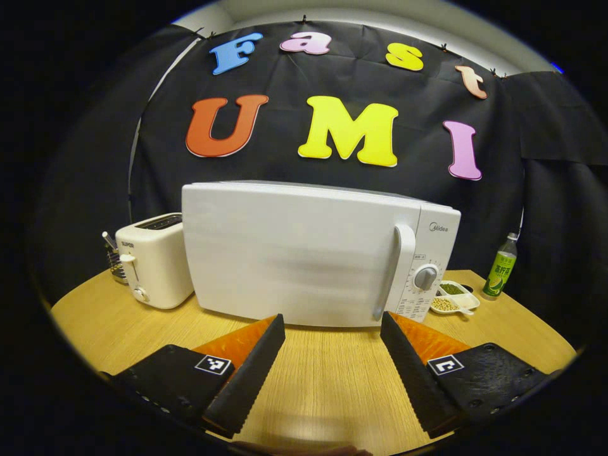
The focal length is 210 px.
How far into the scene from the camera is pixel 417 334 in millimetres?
95

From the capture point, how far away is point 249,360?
0.265 feet

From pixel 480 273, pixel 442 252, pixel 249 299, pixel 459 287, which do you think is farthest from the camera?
pixel 480 273

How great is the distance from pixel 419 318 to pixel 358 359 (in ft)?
0.467

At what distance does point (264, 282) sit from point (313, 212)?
0.426ft

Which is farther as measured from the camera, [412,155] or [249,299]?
[412,155]

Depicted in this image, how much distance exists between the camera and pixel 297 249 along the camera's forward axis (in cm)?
25.0

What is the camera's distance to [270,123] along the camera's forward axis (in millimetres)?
598

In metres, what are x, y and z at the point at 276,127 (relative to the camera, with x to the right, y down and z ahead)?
(-0.105, -0.380, 0.602)

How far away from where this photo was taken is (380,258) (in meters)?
0.243

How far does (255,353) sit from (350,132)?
70.0 centimetres

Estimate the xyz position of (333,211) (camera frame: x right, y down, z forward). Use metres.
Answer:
(0.034, -0.022, 0.233)

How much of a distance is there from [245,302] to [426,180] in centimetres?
68.3

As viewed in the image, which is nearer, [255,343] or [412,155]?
[255,343]

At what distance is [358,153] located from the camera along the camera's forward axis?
2.014 feet

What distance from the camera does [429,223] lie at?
226mm

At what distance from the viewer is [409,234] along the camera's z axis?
0.214 m

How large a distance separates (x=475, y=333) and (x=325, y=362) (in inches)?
11.60

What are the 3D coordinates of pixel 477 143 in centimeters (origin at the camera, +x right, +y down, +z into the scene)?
(65.6, -39.1, 50.3)

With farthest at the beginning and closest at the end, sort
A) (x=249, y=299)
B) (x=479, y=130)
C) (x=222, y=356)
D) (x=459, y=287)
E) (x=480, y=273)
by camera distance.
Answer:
(x=480, y=273), (x=479, y=130), (x=459, y=287), (x=249, y=299), (x=222, y=356)

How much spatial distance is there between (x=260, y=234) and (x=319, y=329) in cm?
19.5

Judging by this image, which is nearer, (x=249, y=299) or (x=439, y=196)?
(x=249, y=299)

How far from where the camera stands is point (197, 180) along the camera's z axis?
2.019 feet
